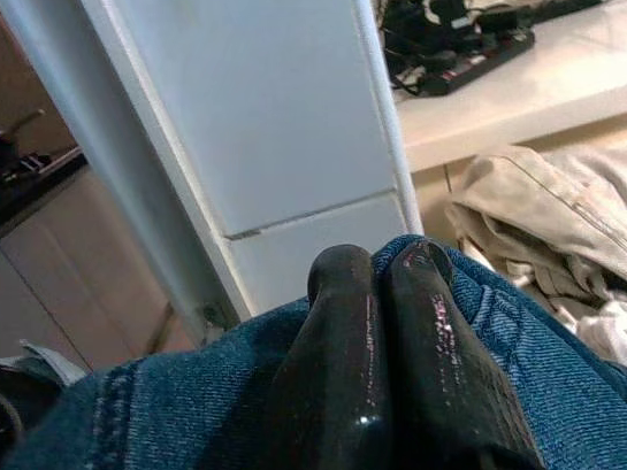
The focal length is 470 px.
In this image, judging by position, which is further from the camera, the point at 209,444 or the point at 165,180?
the point at 165,180

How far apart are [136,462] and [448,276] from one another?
0.071 meters

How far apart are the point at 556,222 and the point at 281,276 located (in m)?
0.233

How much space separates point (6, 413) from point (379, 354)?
261 millimetres

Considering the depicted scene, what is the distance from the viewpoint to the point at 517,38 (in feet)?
2.269

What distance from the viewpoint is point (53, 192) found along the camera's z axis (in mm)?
1061

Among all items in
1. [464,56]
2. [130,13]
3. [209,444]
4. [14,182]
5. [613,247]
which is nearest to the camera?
[209,444]

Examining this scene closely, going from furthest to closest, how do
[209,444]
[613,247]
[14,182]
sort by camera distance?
[14,182] > [613,247] > [209,444]

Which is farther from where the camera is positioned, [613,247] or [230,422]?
[613,247]

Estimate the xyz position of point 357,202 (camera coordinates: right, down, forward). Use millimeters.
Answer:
(29, -21, 302)

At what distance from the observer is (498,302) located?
0.359ft

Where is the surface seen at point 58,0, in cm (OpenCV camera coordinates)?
(-12.9, -11.9, 23.9)

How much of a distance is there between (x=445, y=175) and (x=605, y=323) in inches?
10.40

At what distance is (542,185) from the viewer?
39.4cm

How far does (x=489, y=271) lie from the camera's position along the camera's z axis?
11.7cm

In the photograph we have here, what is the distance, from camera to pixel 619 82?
509 mm

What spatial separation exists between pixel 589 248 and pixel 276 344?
34.9 centimetres

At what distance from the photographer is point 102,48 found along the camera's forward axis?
24.8cm

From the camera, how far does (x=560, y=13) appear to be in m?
0.778

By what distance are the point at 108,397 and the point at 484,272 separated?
3.45 inches

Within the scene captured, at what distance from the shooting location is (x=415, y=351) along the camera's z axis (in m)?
0.064

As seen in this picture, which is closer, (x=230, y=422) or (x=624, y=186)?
(x=230, y=422)

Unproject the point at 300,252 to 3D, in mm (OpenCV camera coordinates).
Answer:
(-8, 12, 320)
